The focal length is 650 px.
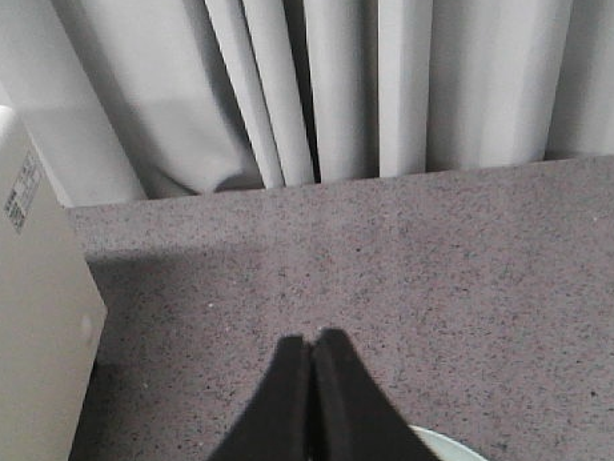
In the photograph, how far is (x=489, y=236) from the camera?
0.544 meters

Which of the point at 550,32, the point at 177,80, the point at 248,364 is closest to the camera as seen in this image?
the point at 248,364

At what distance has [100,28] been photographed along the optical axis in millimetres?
541

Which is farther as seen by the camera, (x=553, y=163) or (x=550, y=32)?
(x=553, y=163)

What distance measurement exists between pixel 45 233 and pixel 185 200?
0.239m

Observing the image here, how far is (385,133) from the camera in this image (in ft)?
1.942

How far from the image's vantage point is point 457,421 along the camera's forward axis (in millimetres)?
422

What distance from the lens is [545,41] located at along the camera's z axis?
0.537 metres

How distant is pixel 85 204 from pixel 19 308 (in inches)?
11.47

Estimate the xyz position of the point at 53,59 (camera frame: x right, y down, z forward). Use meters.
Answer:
(-0.208, -0.141, 0.536)

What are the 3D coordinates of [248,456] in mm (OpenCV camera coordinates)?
(-7, 26, 76)

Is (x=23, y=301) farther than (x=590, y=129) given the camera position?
No

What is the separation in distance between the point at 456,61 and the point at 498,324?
9.77 inches

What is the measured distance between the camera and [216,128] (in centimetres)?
60.4

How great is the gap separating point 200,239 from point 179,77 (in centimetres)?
14.3

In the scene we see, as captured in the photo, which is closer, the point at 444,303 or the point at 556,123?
the point at 444,303

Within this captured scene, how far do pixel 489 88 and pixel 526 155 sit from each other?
0.074 m

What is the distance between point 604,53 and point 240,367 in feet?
1.394

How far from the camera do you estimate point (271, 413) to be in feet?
0.282

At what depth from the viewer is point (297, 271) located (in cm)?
53.4

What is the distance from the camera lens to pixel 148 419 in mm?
445

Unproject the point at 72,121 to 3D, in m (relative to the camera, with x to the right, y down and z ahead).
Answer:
(-0.201, -0.093, 0.563)

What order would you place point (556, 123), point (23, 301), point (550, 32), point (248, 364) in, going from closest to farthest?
point (23, 301), point (248, 364), point (550, 32), point (556, 123)
